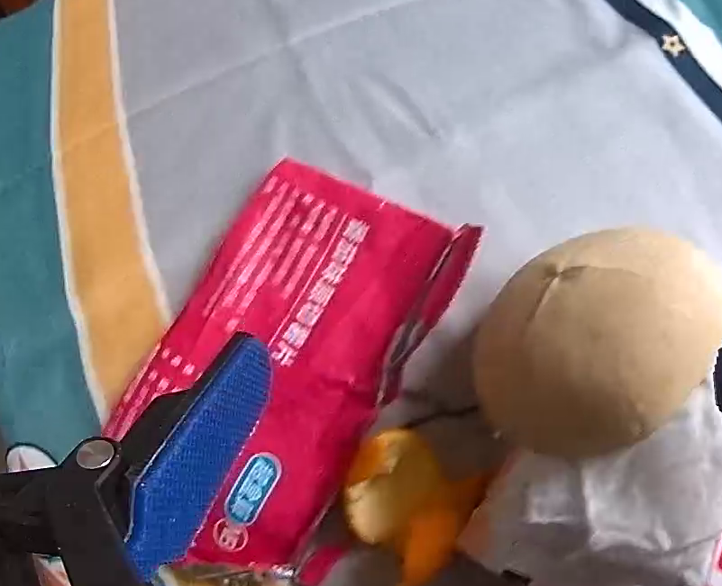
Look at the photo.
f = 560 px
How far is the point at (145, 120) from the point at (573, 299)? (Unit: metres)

About 0.258 m.

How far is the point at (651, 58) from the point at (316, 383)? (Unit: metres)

About 0.253 m.

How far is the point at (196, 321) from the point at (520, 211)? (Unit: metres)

About 0.157 m.

